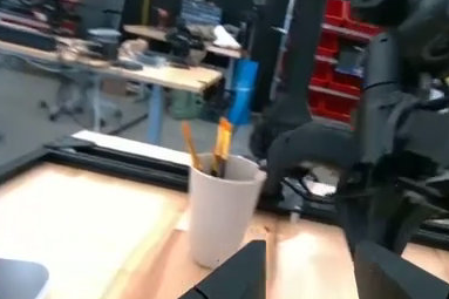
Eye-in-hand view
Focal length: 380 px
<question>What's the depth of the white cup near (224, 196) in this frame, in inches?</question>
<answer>16.0 inches</answer>
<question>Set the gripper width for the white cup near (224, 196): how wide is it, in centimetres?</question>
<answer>7.1 centimetres</answer>
